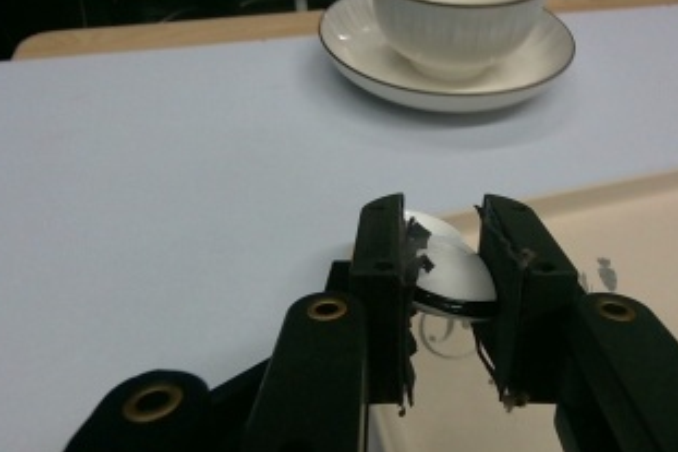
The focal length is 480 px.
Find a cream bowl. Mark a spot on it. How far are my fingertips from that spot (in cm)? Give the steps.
Where the fingertips would meet: at (439, 252), depth ≈ 11.4 cm
Cream bowl: at (458, 7), depth ≈ 26.6 cm
Ahead = object depth − fingertip depth = 26.6 − 11.4 = 15.2 cm
Right of the fingertips ≈ 2.4 cm
Down from the fingertips ≈ -12.8 cm
Total distance = √(ahead² + right² + down²) = √(15.2² + 2.4² + (-12.8)²) = 20.0 cm
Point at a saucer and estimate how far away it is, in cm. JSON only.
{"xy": [533, 60], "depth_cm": 34.7}
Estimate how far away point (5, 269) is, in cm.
22.0
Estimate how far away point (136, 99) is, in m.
0.321
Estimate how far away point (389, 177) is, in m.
0.274
